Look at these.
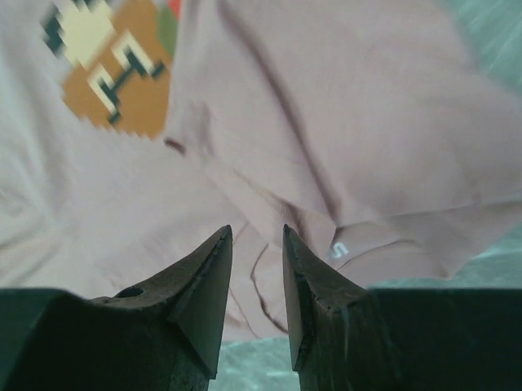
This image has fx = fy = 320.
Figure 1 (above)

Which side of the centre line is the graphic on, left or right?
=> left
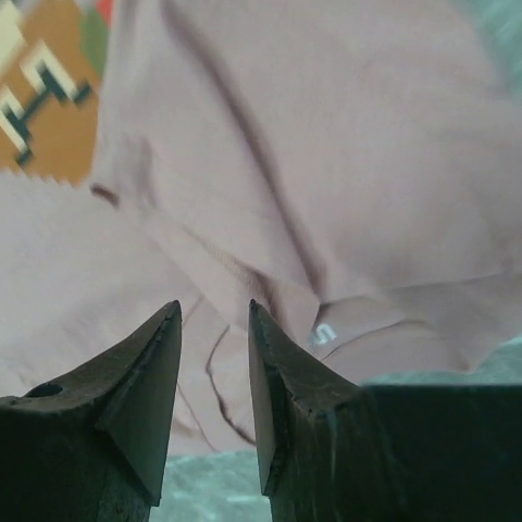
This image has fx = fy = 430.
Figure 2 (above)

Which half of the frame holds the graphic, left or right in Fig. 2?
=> left
